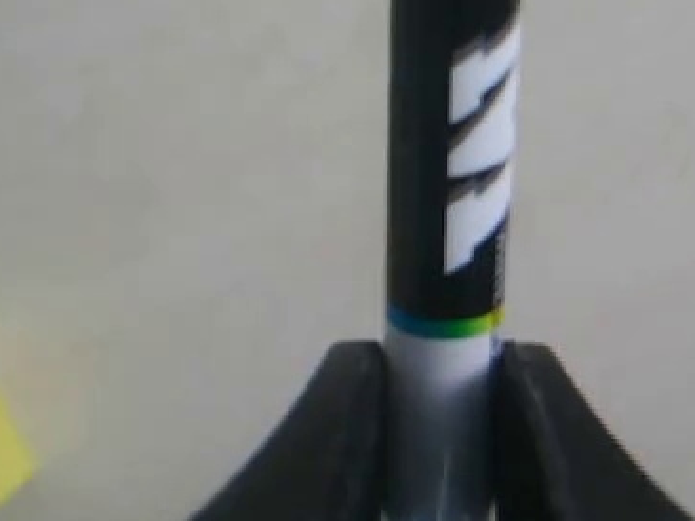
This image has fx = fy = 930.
What depth does the camera see the spot at pixel (579, 371) at? Use millimeters. No need to be exact. Digits only.
324
What's farther from the viewpoint: the spot at pixel (414, 388) or the spot at pixel (35, 373)?
spot at pixel (35, 373)
Give the depth of the spot at pixel (126, 141) relative to the camera. Use millimeters. No need to be exact. Digits only.
327
How far away does the spot at pixel (54, 46) sit from the point where this was shot? Use millimeters. No need to be exact. Digits only.
323
Tell me if the spot at pixel (256, 506) is nearer to the camera than 40 millimeters.
No.
Could you work out the distance between the spot at pixel (488, 459) and the spot at pixel (414, 388)? Use millimeters. No need to be exact. Digits only.
13
